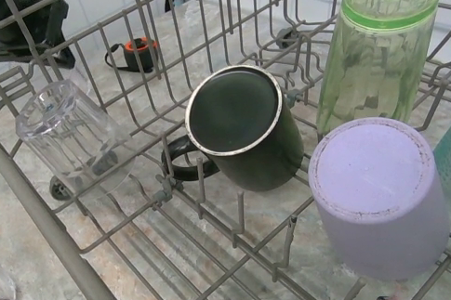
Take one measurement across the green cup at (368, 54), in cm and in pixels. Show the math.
Real size ≈ 7.0 cm
Edges: (330, 46), (423, 66)
Apparent size = √((423 − 330)² + (66 − 46)²) = 95 px
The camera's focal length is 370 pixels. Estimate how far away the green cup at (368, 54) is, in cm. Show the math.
Distance = focal length × real size ÷ apparent size = 370 × 7.0 ÷ 95 = 27.3 cm
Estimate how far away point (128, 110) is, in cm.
52.9
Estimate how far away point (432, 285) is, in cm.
26.4
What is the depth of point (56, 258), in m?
0.38
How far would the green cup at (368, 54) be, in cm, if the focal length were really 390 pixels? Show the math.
Distance = focal length × real size ÷ apparent size = 390 × 7.0 ÷ 95 = 28.7 cm
